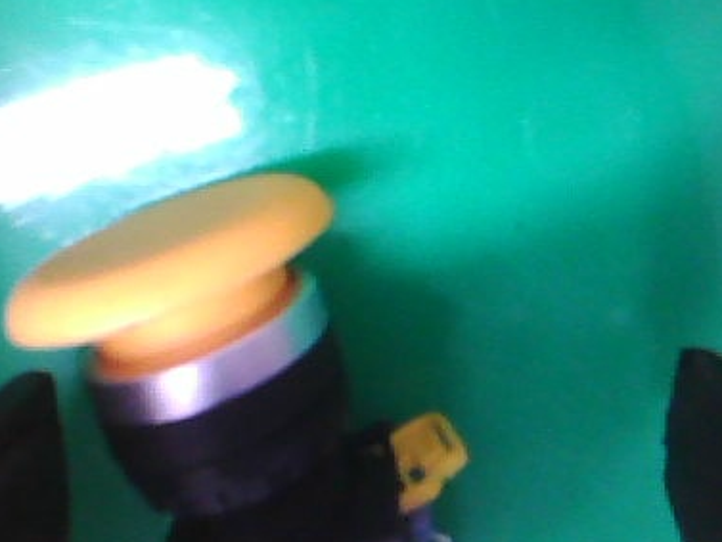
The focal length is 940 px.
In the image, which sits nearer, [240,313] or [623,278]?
[240,313]

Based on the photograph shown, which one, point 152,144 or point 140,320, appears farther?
point 152,144

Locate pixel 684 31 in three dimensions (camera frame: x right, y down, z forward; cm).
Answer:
(4.5, -3.3, 12.9)

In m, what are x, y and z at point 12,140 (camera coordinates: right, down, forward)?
(-0.048, -0.018, 0.130)

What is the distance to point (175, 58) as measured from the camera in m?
0.13

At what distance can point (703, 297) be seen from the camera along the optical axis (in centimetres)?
13.7

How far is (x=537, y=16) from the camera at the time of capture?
0.419 feet

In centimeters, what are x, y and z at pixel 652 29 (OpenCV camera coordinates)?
(4.0, -3.3, 12.9)

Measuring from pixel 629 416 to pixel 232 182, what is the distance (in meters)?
0.07

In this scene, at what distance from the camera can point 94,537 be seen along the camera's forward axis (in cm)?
14.1

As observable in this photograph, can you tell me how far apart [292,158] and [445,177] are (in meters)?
0.02

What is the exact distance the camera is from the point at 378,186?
0.13 m

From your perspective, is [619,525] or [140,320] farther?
[619,525]

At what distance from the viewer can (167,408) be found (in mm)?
103

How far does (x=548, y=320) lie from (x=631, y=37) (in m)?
0.04

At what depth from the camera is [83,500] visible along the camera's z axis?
14.0 centimetres

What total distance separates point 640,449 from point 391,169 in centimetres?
5.5

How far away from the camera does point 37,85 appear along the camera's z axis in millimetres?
128

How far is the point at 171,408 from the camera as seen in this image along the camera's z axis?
0.337 ft

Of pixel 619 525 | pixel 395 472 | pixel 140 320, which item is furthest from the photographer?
pixel 619 525

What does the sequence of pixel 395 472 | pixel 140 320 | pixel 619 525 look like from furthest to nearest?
pixel 619 525 > pixel 395 472 > pixel 140 320

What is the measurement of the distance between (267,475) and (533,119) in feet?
0.20

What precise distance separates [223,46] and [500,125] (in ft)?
0.13
